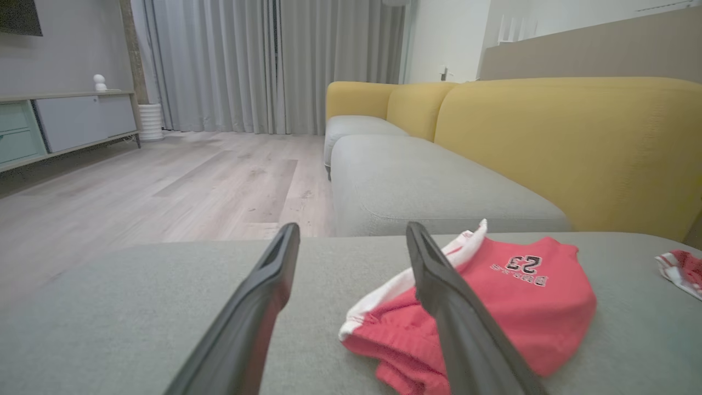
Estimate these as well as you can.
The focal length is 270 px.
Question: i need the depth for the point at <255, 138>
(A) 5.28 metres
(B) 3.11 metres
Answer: (B)

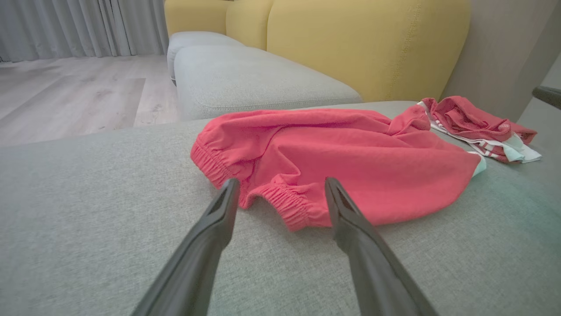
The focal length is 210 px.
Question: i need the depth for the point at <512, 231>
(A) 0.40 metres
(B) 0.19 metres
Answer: (B)

